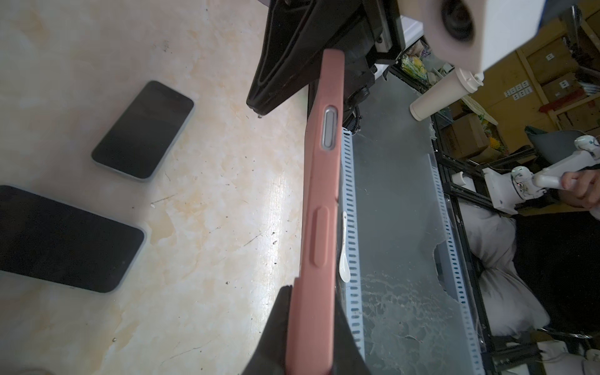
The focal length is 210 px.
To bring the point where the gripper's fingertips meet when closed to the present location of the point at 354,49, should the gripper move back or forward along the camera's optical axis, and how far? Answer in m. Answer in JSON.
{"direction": "forward", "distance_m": 0.032}

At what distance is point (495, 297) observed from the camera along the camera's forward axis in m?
0.67

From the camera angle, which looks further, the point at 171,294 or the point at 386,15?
the point at 171,294

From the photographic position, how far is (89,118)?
0.936 ft

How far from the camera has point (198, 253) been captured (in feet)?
0.97

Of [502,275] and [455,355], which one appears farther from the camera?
[502,275]

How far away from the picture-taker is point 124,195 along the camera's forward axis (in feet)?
0.91

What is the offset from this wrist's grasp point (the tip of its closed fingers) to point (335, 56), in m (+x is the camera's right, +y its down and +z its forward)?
(0.016, -0.105, 0.007)

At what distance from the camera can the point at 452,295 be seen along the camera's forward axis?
531mm

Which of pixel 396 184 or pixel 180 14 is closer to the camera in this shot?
pixel 180 14

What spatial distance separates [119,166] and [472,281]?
2.766ft

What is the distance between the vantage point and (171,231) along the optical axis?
28.9 centimetres

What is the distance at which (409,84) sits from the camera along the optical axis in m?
0.81

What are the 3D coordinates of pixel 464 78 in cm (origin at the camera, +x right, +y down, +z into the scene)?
(45.2, -26.0, 58.8)

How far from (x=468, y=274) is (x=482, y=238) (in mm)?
265

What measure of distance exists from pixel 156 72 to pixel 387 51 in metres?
0.38

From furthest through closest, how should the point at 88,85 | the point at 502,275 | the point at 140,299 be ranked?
the point at 502,275 > the point at 88,85 > the point at 140,299

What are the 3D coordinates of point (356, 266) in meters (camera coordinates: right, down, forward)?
(0.106, 0.163, 0.416)

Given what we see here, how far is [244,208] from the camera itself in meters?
0.35

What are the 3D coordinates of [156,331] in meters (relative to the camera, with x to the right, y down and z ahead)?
(-0.176, 0.171, 0.250)

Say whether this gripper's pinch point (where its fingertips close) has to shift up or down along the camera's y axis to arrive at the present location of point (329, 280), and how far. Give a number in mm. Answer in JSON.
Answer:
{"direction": "up", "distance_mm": 23}

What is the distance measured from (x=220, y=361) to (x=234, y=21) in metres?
0.59

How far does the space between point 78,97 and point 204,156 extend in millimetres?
172

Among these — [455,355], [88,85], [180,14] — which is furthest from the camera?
[455,355]

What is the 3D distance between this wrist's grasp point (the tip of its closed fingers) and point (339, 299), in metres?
0.32

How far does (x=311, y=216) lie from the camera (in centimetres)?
6.9

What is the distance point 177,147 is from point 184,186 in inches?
2.40
